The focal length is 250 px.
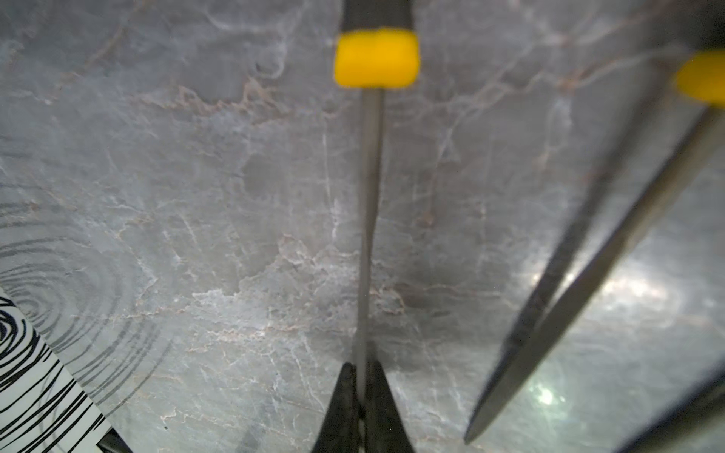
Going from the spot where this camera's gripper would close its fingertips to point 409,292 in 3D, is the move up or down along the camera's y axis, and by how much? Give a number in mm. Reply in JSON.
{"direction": "up", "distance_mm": 32}

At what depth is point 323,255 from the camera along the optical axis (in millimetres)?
82

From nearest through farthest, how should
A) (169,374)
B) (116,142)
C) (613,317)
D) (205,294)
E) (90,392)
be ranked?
(613,317) < (116,142) < (205,294) < (169,374) < (90,392)

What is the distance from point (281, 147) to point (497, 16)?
2.19 inches

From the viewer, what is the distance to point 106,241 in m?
0.12

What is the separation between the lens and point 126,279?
0.421ft

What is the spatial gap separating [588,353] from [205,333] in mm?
151

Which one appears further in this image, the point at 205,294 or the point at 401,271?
the point at 205,294

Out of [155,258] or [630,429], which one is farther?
[155,258]

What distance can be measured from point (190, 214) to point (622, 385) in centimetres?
14.4

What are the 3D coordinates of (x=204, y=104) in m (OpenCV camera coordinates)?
(-0.045, -0.034, 0.073)

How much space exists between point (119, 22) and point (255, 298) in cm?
9.0

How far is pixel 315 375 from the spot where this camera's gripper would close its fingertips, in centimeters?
2.8

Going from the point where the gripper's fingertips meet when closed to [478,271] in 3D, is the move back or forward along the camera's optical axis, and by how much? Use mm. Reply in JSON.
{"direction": "back", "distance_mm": 27}

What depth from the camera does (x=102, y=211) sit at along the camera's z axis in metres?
0.11

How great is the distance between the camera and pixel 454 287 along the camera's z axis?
0.07 m

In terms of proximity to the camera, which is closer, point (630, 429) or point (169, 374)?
point (630, 429)

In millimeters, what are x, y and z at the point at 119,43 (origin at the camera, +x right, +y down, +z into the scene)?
(-70, -51, 73)

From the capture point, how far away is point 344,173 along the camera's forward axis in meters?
0.07

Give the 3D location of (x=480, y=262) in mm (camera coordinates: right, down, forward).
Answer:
(32, 8, 67)

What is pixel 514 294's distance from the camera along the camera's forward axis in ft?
0.22

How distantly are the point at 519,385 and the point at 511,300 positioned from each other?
0.03m

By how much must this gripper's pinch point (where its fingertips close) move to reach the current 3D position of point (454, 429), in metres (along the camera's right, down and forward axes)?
(0.037, 0.022, 0.002)

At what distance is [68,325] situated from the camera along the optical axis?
0.18m

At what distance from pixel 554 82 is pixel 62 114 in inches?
6.06

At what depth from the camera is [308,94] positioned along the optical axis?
0.06 metres

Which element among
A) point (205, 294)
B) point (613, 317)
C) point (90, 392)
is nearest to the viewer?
point (613, 317)
